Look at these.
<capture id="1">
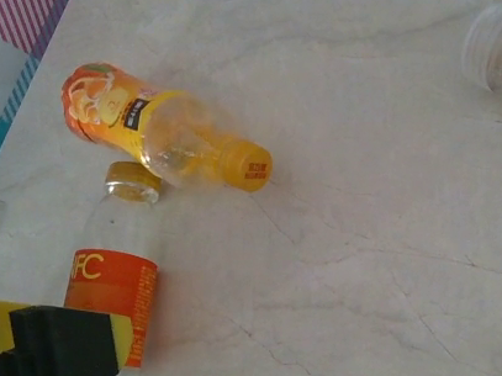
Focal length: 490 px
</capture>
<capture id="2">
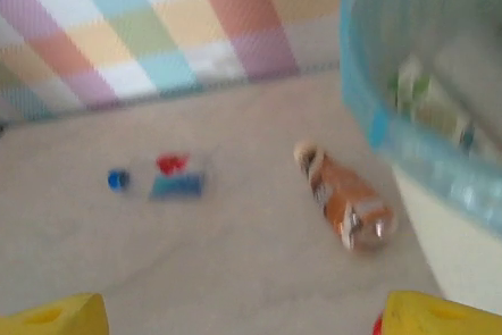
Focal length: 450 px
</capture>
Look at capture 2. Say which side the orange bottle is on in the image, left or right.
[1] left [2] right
2
